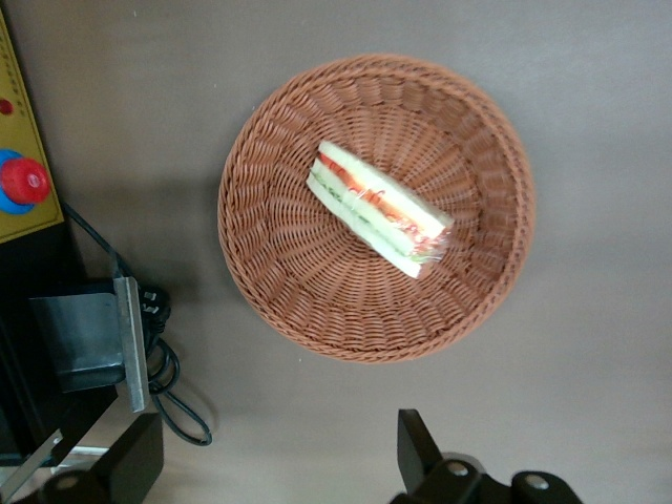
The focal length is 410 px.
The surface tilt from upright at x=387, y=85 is 27°.
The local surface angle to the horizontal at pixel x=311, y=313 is 60°.
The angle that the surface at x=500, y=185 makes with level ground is 61°.
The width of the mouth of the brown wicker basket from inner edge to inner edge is 27.5 cm.
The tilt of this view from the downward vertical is 19°.
